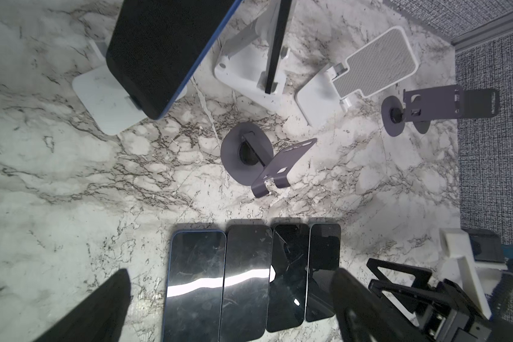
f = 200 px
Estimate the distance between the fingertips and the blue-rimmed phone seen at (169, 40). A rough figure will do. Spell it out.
Sixteen centimetres
